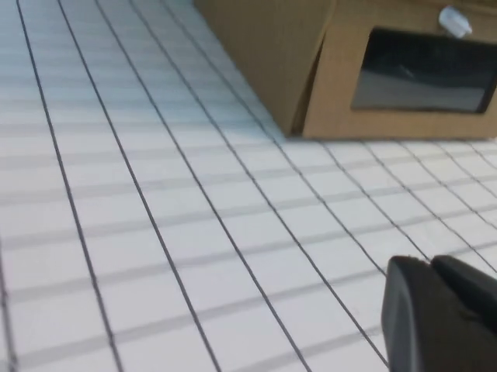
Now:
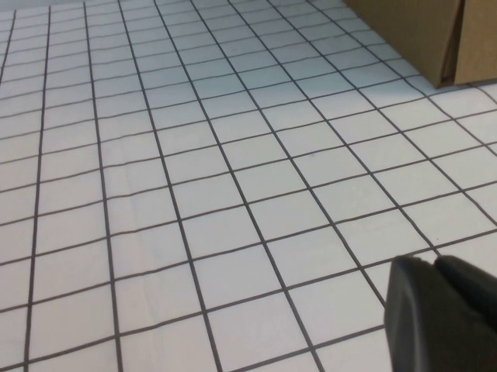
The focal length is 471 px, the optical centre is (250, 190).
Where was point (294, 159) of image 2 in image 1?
[141, 186]
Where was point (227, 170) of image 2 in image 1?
[63, 188]
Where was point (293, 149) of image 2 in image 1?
[142, 175]
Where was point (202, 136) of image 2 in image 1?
[39, 143]
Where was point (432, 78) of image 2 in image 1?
[284, 127]
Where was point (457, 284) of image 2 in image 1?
on the gripper
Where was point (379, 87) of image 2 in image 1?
[235, 125]
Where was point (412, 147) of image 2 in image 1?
[258, 191]
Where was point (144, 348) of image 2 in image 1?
out of view
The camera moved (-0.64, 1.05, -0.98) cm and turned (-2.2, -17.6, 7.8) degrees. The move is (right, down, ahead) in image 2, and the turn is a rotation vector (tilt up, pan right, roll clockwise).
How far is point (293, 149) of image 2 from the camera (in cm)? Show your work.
Same point in image 1: (142, 175)
Lens distortion: small
Without the rotation = (142, 175) rotated by (2.2, 17.6, -7.8) degrees = (286, 162)
Shift in y = 162 - 149 = 13 px
Pixels from centre = 162 - 190 = -28 px
Depth = (focal length × move down - pixels from centre × move ahead) / shift = (471 × 1.05 - (-28) × (-0.98)) / 13 = (494.55 - 27.44) / 13 = 467.11 / 13 = 35.9 cm
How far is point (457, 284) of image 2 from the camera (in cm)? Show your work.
Same point in image 1: it moves with the camera, so can't triangulate
Estimated depth ≈ 10.0 cm
